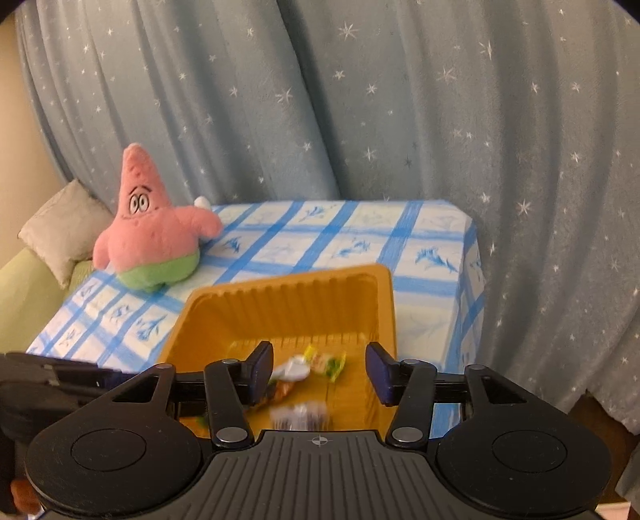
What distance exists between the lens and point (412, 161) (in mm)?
521

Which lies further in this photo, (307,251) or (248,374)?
(307,251)

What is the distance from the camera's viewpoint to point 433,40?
336 millimetres

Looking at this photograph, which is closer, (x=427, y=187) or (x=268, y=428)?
(x=268, y=428)

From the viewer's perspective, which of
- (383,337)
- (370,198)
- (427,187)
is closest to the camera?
(383,337)

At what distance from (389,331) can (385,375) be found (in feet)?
0.38

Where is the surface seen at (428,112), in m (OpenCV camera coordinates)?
(0.185, -0.275, 0.426)

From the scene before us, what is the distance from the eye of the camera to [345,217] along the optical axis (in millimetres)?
510

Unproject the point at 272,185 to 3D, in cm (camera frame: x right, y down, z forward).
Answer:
(-10.1, -20.0, 63.4)

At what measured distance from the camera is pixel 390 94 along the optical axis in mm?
460

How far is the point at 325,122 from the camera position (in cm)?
54.4

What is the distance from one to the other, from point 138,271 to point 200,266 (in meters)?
0.12

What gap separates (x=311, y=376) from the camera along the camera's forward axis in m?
0.27

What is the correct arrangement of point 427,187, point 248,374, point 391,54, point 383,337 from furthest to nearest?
point 427,187, point 391,54, point 383,337, point 248,374

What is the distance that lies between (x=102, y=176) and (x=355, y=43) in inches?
46.39

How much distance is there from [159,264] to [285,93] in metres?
0.36

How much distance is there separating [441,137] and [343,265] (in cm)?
28.8

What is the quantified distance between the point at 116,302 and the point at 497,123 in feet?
2.46

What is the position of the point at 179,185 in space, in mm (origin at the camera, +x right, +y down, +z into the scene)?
(-417, -274, 805)

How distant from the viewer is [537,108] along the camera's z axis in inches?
13.64

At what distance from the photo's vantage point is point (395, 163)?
54.8 cm

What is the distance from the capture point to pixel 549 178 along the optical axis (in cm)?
41.1

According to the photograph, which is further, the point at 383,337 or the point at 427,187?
the point at 427,187
